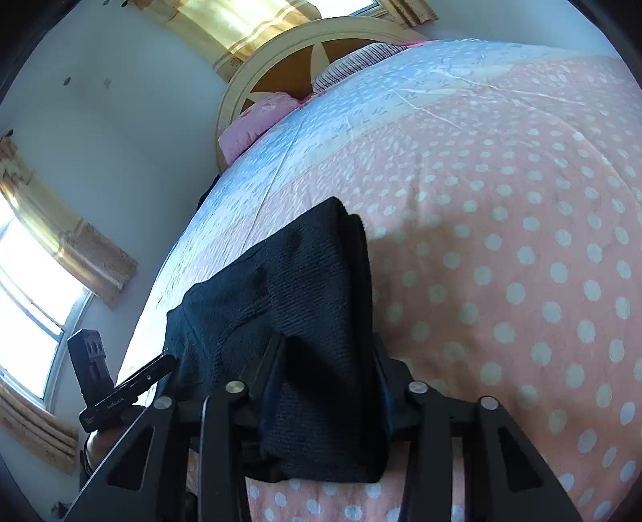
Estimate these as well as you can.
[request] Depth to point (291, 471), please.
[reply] 9.7 cm
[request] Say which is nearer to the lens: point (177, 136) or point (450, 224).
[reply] Point (450, 224)
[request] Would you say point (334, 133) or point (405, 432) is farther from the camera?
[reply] Point (334, 133)
